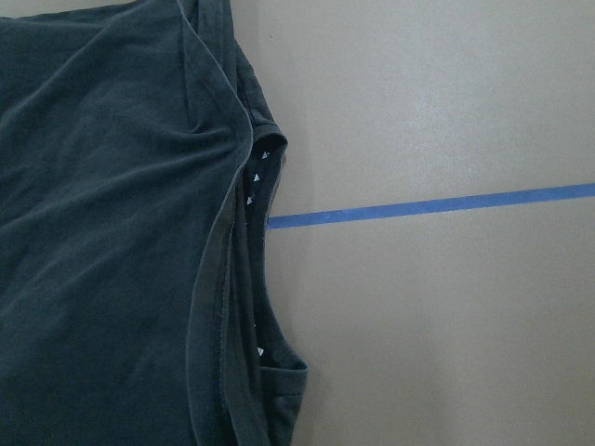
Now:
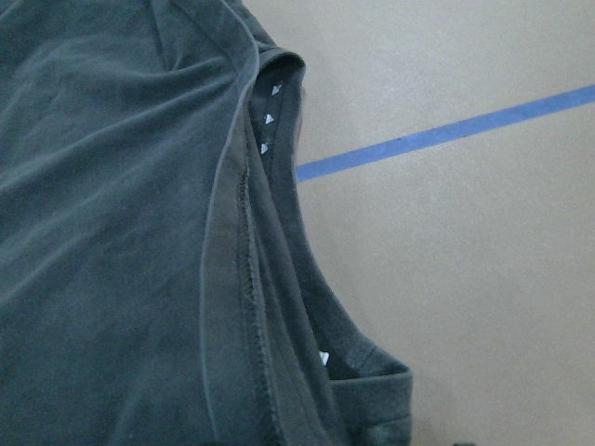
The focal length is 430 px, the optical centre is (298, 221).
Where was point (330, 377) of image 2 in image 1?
[261, 364]
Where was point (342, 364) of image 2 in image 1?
[270, 357]
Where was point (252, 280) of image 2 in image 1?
[223, 301]
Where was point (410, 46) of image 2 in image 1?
[366, 137]
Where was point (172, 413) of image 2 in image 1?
[166, 370]
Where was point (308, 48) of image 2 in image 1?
[294, 123]
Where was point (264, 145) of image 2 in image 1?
[250, 198]
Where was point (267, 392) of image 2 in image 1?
[219, 371]
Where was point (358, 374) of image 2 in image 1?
[278, 365]
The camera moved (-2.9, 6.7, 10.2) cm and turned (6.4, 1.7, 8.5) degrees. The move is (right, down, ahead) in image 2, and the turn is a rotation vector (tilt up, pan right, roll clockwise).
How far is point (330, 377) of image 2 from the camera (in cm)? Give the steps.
Same point in image 1: (261, 364)
Lens distortion: small
Corrected for the turn = (261, 364) rotated by (-6.4, -1.7, -8.5) degrees = (272, 425)
Disparity in x = 272 − 330 = -58 px
Pixels from centre = 272 − 298 = -26 px
Depth = (focal length × move right − pixels from centre × move ahead) ÷ disparity = (430 × (-2.9) − (-26) × 10.2) ÷ (-58) = (-1247 − (-265.2)) ÷ (-58) = -981.8 ÷ (-58) = 16.9 cm
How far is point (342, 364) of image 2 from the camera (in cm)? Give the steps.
Same point in image 1: (270, 357)
Lens distortion: small
Corrected for the turn = (270, 357) rotated by (-6.4, -1.7, -8.5) degrees = (281, 416)
Disparity in x = 281 − 342 = -61 px
Pixels from centre = 281 − 298 = -17 px
Depth = (focal length × move right − pixels from centre × move ahead) ÷ disparity = (430 × (-2.9) − (-17) × 10.2) ÷ (-61) = (-1247 − (-173.4)) ÷ (-61) = -1073.6 ÷ (-61) = 17.6 cm
